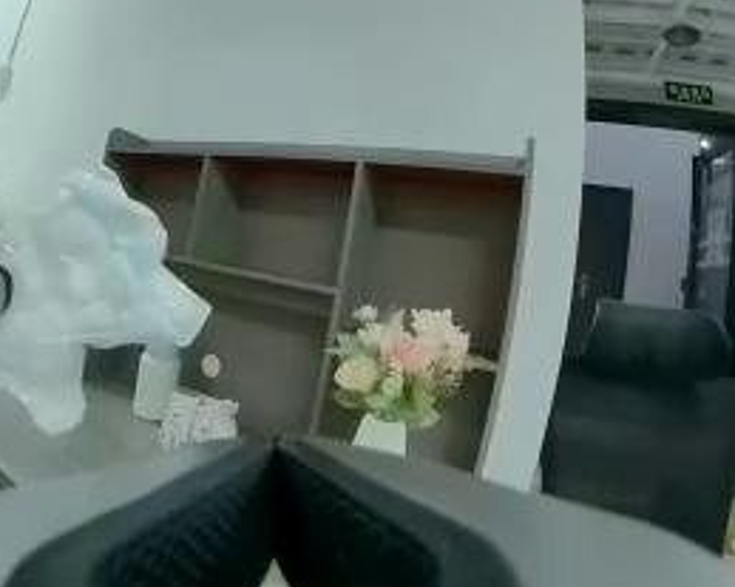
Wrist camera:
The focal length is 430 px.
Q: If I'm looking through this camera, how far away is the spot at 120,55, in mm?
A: Approx. 978 millimetres.
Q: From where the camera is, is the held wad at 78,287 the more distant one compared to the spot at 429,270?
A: No.
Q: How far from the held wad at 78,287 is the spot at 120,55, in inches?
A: Approx. 48.1 inches.
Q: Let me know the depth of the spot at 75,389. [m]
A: Approx. 0.159 metres.
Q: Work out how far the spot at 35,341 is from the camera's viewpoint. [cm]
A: Approx. 14.3 centimetres.
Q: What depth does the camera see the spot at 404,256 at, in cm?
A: Approx. 75.2 centimetres.
